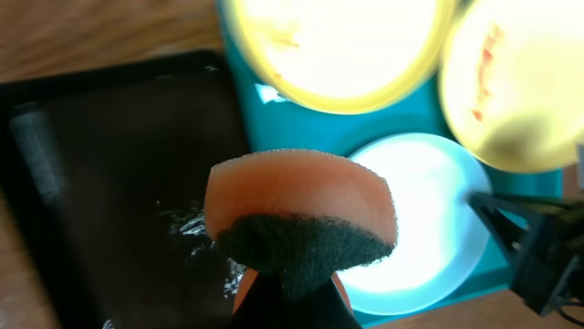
<question>Determine whether the surface at (213, 137) is located at a distance greater than 0.4 m from the camera. Return a boolean.</question>
<answer>false</answer>
<question>I need to know if the surface at (409, 231) is closer than 0.7 m to the camera. Return a boolean.</question>
<answer>true</answer>
<question>the surface at (539, 274) or the surface at (136, 308) nearer to camera</question>
<answer>surface at (539, 274)</answer>
<question>If I drew a straight line from the surface at (166, 262) to the surface at (213, 137), how long would it be? Report lengths in m. No need to be exact. Number only.</question>
<answer>0.13</answer>
<question>Find the distance between the surface at (302, 112) and the camera. Report lengths in m. No need to be exact. Number only.</question>
<answer>0.26</answer>
<question>what depth is the surface at (33, 242) at
Report lengths in m. No need to be exact. Number only.</question>
<answer>0.25</answer>
<question>The surface at (166, 262) is how far from the camera? Report lengths in m. No need to be exact. Number only.</question>
<answer>0.28</answer>
<question>Calculate the distance from the surface at (409, 231) to the surface at (33, 242). Report lengths in m. No need to be exact. Number only.</question>
<answer>0.35</answer>
